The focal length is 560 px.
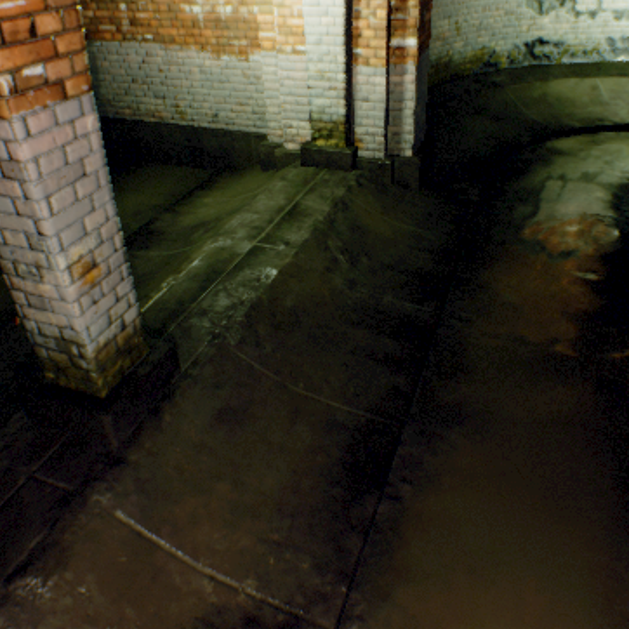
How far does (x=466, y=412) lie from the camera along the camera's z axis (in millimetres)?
3892

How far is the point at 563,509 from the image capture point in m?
3.29

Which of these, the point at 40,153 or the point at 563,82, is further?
the point at 563,82

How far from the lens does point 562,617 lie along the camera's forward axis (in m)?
2.86

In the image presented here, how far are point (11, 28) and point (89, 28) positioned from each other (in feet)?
19.5

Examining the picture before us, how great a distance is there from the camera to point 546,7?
828 centimetres

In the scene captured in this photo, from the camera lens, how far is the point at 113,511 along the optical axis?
9.74 ft

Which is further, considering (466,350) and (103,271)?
(466,350)

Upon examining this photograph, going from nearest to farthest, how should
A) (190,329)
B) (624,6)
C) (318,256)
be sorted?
(190,329), (318,256), (624,6)

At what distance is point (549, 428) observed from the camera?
375cm

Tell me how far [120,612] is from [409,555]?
144cm

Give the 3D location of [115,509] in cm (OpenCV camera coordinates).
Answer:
(-99, 95, 298)

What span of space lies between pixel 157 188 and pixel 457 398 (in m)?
4.90

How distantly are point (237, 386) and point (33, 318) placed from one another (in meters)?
1.29

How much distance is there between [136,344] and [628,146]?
745 cm

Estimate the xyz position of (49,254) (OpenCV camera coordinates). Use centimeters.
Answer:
(-123, -30, 262)

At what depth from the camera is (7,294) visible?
532 centimetres

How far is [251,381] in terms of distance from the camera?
3784 mm

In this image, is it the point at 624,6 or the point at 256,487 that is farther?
the point at 624,6

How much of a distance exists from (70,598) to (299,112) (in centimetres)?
503

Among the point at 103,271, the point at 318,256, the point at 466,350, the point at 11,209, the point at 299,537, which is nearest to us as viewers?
the point at 11,209

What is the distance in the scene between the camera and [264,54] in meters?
6.04

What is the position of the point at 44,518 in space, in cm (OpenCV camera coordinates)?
(-130, 96, 289)
